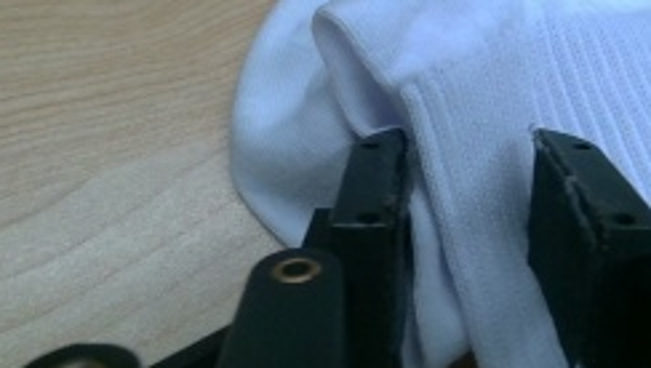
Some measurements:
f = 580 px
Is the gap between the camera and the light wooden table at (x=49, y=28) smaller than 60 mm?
No.

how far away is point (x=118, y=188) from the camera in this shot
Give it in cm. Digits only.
11.8

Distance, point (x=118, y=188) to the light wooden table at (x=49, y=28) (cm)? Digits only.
4.3

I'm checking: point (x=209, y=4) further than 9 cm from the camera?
Yes.

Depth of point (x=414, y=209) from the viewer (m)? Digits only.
0.093

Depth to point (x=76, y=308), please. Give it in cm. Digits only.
11.0

